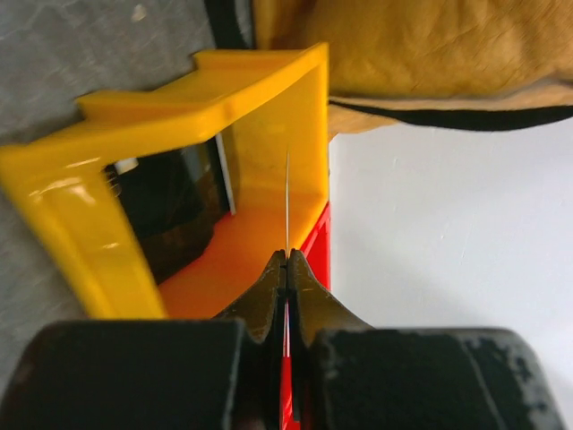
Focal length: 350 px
Question: Check which of the surface at [466, 148] and the yellow bin at [269, 116] is farther from the camera.
Answer: The surface at [466, 148]

Question: Depth reading at the surface at [237, 117]? Roughly is fine. Write numbers in words.
Answer: Fourteen centimetres

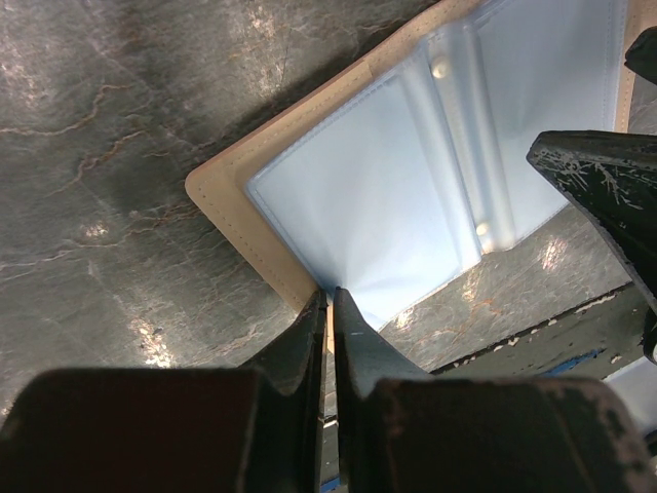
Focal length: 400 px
Question: Check which of the surface at [532, 201] and the card holder at [226, 196] is farther from the camera.
Answer: The surface at [532, 201]

Question: Depth reading at the surface at [619, 58]? Roughly is fine. Write numbers in words.
Answer: Fifteen centimetres

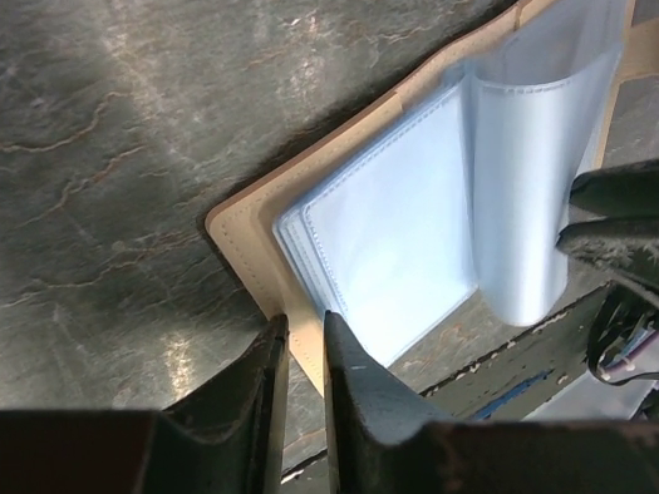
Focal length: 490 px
Question: Check which of the beige cover at [252, 241] and the surface at [68, 299] is farther from the camera.
Answer: The beige cover at [252, 241]

Question: Depth reading at the surface at [570, 63]? Roughly is fine. Write numbers in words.
Answer: Fifteen centimetres

